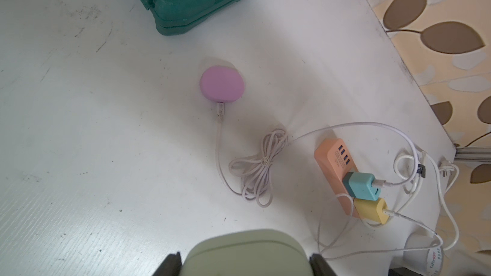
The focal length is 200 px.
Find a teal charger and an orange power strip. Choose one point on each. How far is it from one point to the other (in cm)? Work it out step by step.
Teal charger: pixel (360, 185), depth ≈ 33.3 cm
Orange power strip: pixel (330, 155), depth ≈ 34.9 cm
Offset in the image plane ≈ 6.3 cm
Depth offset = 34.9 - 33.3 = 1.6 cm
Total distance = sqrt(offset in the image plane^2 + depth offset^2) = sqrt(6.3^2 + 1.6^2) = 6.5 cm
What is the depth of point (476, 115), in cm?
56.1
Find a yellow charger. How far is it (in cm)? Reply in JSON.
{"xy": [370, 210], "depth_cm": 35.0}
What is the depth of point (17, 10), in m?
0.196
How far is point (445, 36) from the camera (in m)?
0.448
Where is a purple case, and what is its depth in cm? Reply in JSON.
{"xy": [222, 83], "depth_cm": 26.9}
